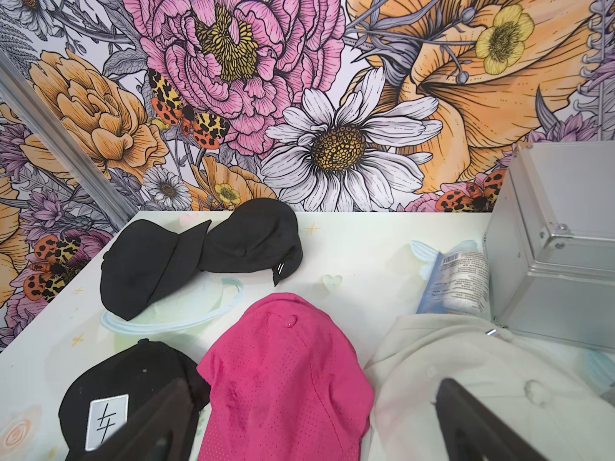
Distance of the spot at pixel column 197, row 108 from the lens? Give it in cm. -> 48.2cm
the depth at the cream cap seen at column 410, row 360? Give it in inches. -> 9.2in
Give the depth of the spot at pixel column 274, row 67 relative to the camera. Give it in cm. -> 41.1cm
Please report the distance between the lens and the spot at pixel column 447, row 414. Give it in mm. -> 83mm
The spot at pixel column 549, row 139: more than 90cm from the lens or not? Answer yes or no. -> no
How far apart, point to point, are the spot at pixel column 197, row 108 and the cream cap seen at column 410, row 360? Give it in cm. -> 50.0cm
